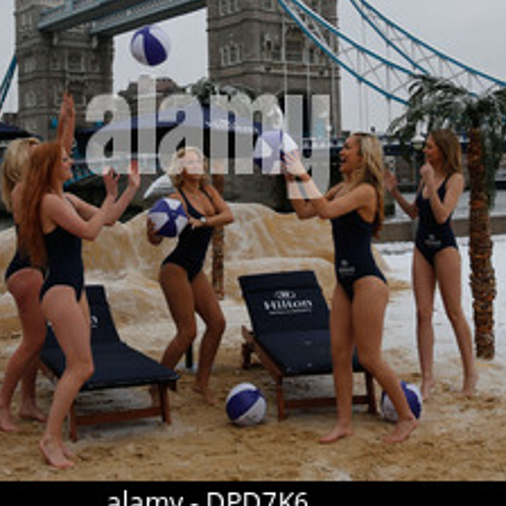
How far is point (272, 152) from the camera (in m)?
4.883
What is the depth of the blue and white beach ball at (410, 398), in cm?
505.1
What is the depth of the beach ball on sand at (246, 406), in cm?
506.6
